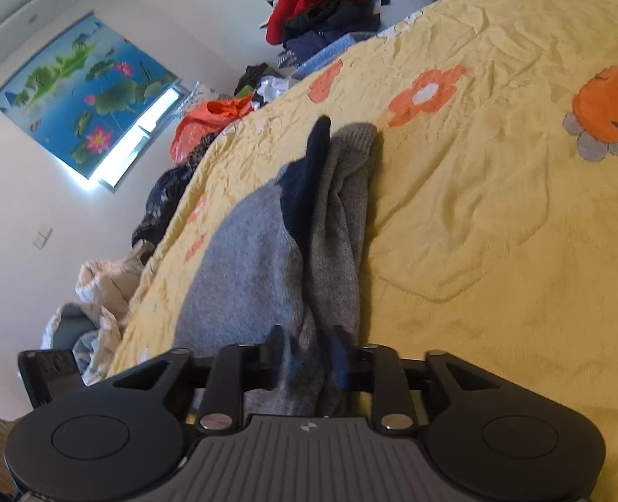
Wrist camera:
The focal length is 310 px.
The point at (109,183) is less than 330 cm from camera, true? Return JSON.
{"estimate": true}

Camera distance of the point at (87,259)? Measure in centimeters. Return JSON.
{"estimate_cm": 177.7}

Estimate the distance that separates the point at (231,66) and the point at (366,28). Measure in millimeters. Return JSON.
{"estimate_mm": 1831}

